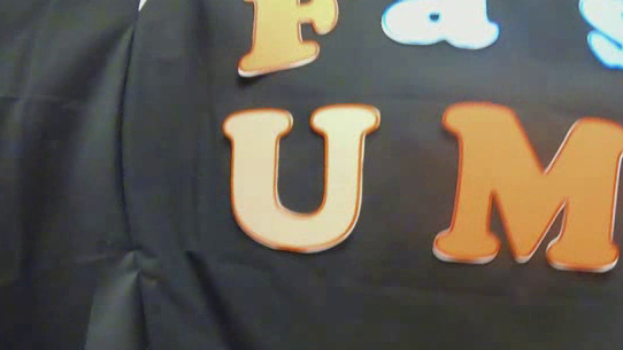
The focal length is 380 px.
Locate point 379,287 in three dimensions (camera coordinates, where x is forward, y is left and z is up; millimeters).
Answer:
(586, -116, -215)

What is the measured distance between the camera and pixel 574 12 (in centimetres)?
45.7

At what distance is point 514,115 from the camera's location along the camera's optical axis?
0.498m

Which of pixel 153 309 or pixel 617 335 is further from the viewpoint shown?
pixel 153 309

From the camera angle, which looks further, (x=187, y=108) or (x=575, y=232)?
(x=187, y=108)

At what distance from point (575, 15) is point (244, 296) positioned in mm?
876

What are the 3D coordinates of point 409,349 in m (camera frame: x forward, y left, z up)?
(0.573, -0.176, -0.352)

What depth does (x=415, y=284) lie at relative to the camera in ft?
1.854

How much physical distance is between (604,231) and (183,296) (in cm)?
83.6

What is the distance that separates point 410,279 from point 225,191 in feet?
1.302

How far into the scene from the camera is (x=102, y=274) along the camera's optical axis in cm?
67.5

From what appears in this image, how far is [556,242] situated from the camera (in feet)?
1.560

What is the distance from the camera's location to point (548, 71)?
0.486 meters

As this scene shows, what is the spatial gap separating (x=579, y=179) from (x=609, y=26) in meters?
0.328

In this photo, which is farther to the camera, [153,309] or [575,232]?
[153,309]

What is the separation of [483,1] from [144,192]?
2.589 feet

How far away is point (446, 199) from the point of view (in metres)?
0.545

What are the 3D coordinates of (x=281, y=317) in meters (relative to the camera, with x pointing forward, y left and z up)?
(0.665, 0.064, -0.312)

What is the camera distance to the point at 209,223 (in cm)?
73.6

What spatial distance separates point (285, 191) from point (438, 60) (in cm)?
37.0

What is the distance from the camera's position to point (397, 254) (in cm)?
57.7
